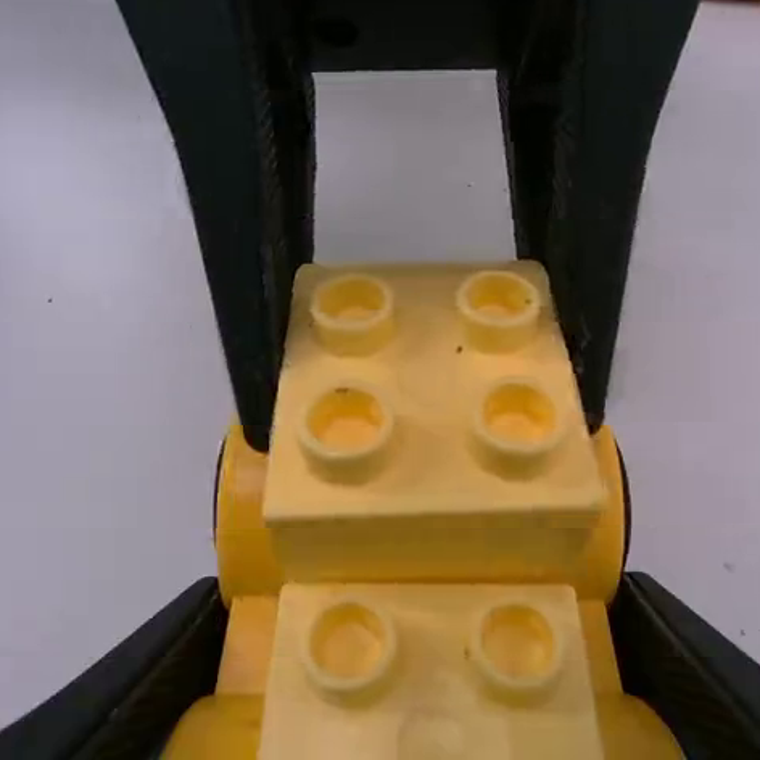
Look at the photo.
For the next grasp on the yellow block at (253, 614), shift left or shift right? left
